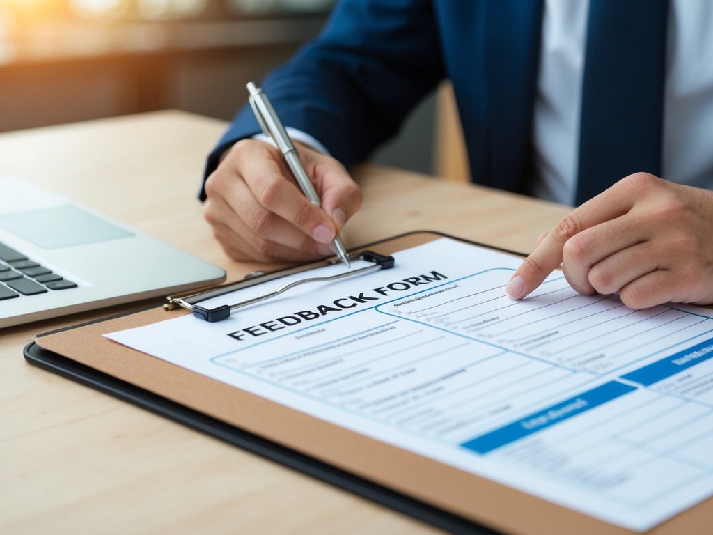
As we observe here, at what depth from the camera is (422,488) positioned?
0.42 m

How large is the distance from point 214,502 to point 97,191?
0.67m

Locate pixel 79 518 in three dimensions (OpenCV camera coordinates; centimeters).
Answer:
(-13, 12, 42)

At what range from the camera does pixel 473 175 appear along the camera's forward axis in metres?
1.34

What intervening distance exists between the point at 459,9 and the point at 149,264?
0.65m

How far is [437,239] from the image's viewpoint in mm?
829

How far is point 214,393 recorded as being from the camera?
0.51 meters

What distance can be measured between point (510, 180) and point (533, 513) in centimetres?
88

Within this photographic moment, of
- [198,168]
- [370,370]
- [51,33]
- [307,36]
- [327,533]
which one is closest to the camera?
[327,533]

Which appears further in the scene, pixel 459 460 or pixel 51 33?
pixel 51 33

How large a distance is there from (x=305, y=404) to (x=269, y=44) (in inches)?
123

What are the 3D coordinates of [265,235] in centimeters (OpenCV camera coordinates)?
(-8, -3, 77)

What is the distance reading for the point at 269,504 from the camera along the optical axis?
1.42 ft

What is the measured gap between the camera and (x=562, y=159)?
122 cm

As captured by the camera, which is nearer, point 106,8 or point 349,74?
point 349,74

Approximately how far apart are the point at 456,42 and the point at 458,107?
0.37ft

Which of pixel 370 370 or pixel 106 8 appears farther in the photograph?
pixel 106 8

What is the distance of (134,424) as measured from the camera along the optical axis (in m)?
0.51

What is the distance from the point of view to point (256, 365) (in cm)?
55

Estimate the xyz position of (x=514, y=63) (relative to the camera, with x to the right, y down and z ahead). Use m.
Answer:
(0.21, -0.27, 1.16)

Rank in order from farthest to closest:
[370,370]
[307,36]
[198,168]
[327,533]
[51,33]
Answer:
[307,36], [51,33], [198,168], [370,370], [327,533]

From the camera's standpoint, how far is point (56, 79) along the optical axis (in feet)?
9.76

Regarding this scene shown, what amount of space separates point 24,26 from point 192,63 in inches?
24.8
